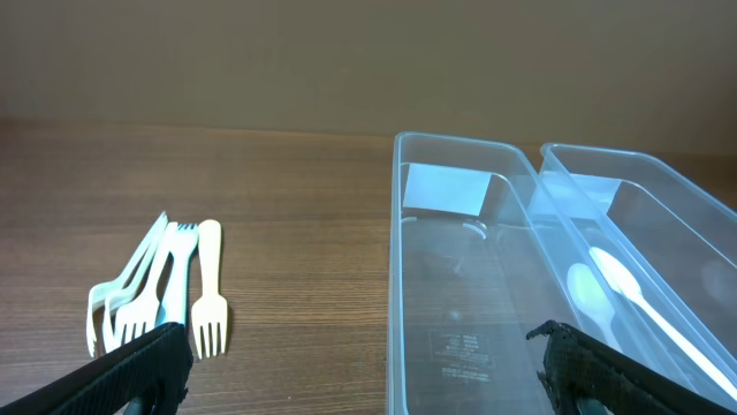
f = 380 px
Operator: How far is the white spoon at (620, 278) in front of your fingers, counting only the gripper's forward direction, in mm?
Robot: ~220 millimetres.
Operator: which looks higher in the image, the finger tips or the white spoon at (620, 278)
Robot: The white spoon at (620, 278).
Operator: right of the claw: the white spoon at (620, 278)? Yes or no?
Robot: Yes.
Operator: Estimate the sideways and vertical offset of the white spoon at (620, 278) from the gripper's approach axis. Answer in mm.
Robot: 242 millimetres to the right and 145 millimetres down.
